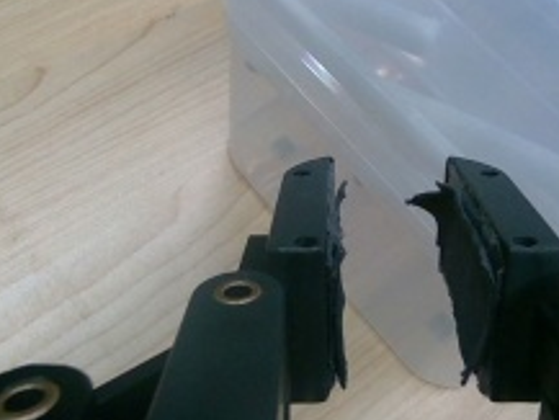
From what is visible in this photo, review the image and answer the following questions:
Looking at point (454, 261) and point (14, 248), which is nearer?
point (454, 261)

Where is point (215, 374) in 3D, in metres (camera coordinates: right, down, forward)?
(-0.007, 0.018, 0.062)

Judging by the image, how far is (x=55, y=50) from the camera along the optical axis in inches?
12.01

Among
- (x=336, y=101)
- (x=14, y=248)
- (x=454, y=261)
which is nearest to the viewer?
(x=454, y=261)

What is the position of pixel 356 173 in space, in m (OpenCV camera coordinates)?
(0.027, -0.012, 0.187)

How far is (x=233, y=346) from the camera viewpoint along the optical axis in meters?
0.066

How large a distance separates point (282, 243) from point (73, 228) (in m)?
0.199

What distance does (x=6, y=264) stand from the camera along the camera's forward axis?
0.828 ft

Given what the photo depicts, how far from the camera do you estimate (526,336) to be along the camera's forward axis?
79mm

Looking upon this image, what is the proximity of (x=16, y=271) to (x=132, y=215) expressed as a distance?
0.171ft

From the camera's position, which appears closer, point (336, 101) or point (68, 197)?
point (336, 101)

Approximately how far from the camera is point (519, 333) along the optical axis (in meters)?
0.079

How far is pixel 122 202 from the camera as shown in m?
0.270

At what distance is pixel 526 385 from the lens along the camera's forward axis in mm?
81

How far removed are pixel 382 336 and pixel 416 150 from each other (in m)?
0.110

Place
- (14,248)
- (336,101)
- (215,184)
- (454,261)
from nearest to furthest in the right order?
(454,261) → (336,101) → (14,248) → (215,184)

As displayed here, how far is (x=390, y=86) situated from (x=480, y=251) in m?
0.100

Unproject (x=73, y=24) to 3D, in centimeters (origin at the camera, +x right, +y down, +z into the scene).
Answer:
(-10.8, -9.9, 31.4)

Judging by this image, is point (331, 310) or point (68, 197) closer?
point (331, 310)

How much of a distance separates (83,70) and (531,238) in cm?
27.1

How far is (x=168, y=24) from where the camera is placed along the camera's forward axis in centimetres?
32.1

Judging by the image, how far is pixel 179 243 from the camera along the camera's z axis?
264mm

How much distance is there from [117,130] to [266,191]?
0.268 feet
